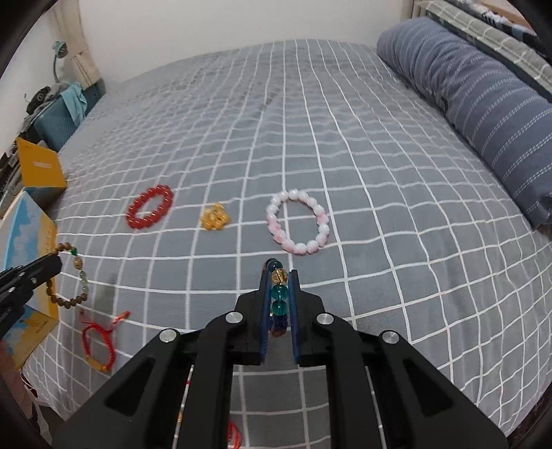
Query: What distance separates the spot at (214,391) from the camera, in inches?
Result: 1.6 inches
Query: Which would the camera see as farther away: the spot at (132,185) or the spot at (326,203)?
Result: the spot at (132,185)
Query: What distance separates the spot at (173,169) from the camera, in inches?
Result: 11.9 inches
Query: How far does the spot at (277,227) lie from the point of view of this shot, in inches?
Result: 8.3 inches
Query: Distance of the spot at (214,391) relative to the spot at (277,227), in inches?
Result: 7.0 inches
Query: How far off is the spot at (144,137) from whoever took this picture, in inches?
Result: 15.8 inches
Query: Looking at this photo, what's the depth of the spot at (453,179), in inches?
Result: 9.5 inches
